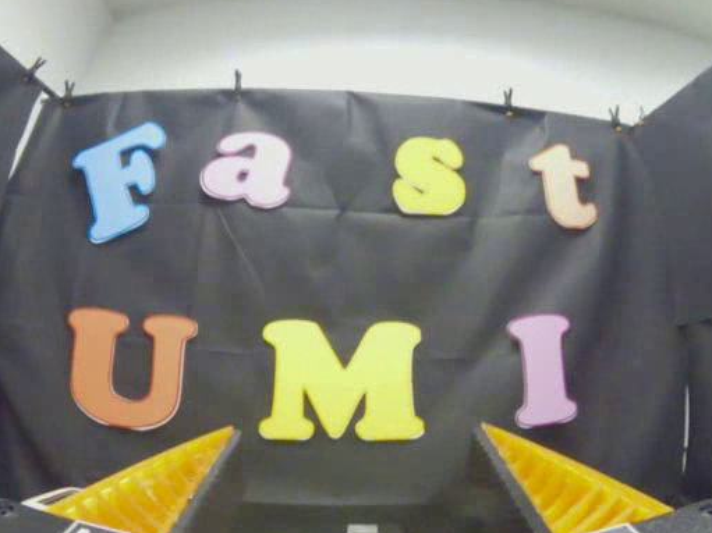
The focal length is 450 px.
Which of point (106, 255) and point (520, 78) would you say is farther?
point (520, 78)

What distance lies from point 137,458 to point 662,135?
5.887ft

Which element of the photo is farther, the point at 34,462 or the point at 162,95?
the point at 162,95

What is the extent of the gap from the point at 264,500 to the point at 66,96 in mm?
1371

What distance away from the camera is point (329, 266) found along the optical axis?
101.9 centimetres

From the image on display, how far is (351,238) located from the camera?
3.434 ft

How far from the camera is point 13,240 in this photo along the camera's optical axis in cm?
88.8

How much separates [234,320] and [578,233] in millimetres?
915

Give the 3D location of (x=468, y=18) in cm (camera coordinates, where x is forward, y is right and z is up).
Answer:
(196.9, 58.9, 149.8)

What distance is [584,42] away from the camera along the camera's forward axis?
6.353 ft

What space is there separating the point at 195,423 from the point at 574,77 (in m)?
2.218

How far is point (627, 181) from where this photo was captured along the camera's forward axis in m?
1.197

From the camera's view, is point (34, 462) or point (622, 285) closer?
point (34, 462)

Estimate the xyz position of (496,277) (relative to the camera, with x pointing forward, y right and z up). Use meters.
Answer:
(1.038, 0.335, -0.032)

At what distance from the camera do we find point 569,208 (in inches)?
44.71

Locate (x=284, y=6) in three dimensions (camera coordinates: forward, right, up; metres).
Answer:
(2.033, -0.399, 1.625)

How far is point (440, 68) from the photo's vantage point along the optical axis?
1.809 m

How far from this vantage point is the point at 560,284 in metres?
1.041

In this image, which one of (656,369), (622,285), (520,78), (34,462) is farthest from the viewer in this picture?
(520,78)

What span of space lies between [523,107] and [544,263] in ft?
2.018

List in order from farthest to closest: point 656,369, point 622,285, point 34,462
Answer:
point 622,285 > point 656,369 > point 34,462

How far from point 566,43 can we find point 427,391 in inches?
85.42

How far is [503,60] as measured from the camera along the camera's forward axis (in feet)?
6.008
